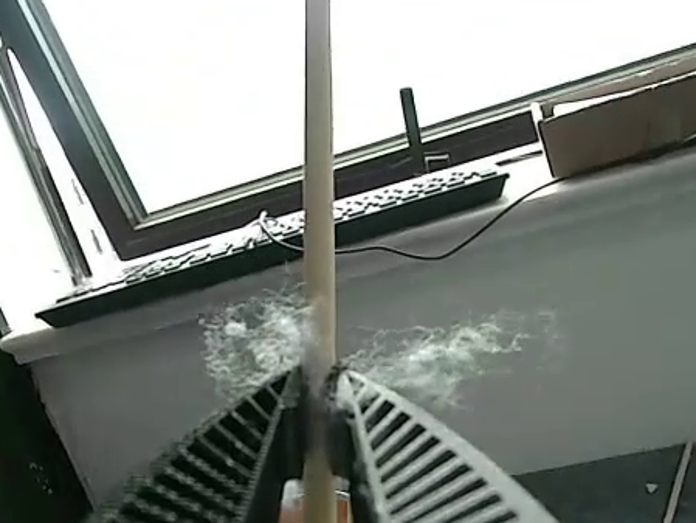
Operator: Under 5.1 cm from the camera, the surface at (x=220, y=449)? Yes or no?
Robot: No.
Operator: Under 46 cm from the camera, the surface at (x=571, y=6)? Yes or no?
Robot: No.
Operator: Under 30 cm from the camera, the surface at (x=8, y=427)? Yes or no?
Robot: No.
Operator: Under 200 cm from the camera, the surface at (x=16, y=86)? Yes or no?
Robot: Yes.
